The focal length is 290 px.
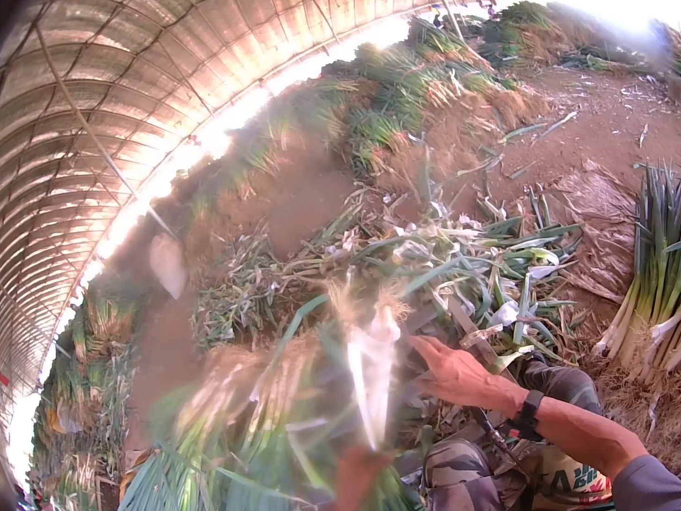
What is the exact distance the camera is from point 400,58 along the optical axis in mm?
1743

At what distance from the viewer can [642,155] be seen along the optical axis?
2.325 ft

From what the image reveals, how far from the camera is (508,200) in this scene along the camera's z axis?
45.18 inches

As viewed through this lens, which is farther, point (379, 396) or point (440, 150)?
point (440, 150)

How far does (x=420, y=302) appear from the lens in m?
0.839

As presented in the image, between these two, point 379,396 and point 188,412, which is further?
point 188,412

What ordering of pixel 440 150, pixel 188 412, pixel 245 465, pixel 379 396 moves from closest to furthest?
1. pixel 379 396
2. pixel 245 465
3. pixel 188 412
4. pixel 440 150

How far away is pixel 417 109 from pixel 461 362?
5.519 ft

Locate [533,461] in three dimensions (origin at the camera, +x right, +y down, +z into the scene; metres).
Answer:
(0.337, 0.373, 0.321)

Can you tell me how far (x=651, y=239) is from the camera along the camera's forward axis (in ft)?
1.572

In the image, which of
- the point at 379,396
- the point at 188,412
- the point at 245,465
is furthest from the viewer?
the point at 188,412

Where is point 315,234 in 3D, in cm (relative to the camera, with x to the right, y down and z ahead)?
(-15.1, -12.5, 169.4)

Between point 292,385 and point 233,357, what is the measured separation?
0.803ft

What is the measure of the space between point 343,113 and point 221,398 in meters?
2.186

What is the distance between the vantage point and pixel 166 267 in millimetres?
2376

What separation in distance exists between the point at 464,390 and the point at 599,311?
0.720 meters

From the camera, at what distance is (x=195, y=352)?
1714 mm

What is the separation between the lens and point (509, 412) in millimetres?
291

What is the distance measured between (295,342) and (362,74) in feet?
7.481

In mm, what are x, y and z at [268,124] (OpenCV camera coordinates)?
(-657, -1148, 2265)

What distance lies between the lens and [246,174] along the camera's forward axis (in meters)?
2.358

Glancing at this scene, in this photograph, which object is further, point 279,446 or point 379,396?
point 279,446

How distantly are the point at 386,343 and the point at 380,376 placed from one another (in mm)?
62
